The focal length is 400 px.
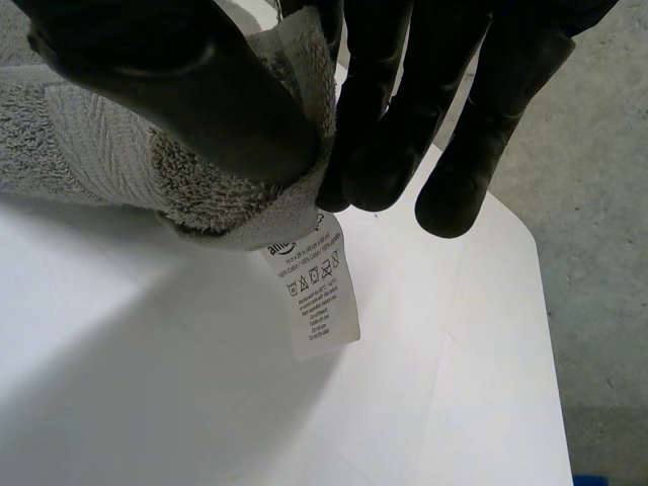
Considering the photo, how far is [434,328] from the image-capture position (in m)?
0.292

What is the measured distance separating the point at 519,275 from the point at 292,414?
38.5 cm

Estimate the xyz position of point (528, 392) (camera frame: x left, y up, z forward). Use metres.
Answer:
(-0.169, -0.124, 0.321)

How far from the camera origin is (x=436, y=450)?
0.221 m

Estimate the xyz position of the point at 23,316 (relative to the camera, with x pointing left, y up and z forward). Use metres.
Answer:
(0.107, -0.028, 0.143)

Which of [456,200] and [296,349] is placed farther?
[296,349]

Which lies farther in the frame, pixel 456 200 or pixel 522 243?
pixel 522 243

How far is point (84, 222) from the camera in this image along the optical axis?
181 millimetres

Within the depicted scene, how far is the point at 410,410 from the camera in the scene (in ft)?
0.745

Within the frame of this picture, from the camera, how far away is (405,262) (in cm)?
32.6

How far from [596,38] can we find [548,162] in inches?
6.50

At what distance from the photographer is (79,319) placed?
15.3cm

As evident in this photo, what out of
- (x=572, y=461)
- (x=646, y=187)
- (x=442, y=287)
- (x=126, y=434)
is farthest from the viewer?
(x=572, y=461)

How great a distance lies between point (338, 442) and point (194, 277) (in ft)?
0.342

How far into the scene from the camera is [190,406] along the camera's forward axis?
15.7 centimetres

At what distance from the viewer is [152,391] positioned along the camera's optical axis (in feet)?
0.500

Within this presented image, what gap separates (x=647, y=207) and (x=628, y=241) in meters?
0.057
